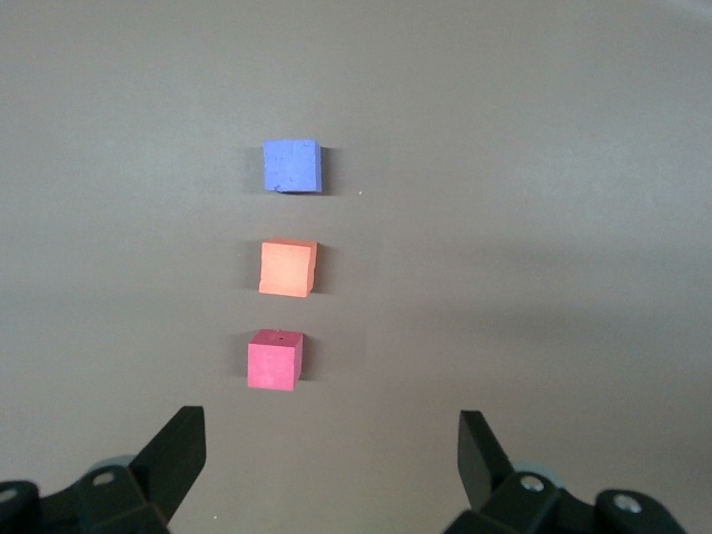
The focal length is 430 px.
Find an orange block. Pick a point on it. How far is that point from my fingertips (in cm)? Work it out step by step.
Where the fingertips would meet: at (332, 434), depth ~ 16.4 cm
Orange block: at (287, 260), depth ~ 52.1 cm
Forward = object depth - fingertip depth = 52.1 - 16.4 = 35.7 cm
Right of the fingertips ~ -7.6 cm
Down from the fingertips ~ -7.5 cm
Distance = sqrt(forward**2 + right**2 + down**2) = sqrt(35.7**2 + (-7.6)**2 + (-7.5)**2) = 37.3 cm
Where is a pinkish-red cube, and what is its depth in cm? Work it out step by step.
Pixel: (273, 349)
Edges: (272, 389), (276, 330)
Apparent size = sqrt((276 - 272)**2 + (389 - 330)**2) = 59 px
Physical size ~ 7.9 cm
Distance = focal length * physical size / apparent size = 430 * 7.9 / 59 = 57.6 cm
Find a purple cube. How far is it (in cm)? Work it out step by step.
Pixel: (293, 160)
Edges: (265, 165), (320, 165)
Apparent size = 320 - 265 = 55 px
Physical size ~ 6.5 cm
Distance = focal length * physical size / apparent size = 430 * 6.5 / 55 = 50.8 cm
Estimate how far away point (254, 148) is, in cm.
55.9
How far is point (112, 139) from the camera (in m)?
0.562
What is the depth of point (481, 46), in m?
0.530
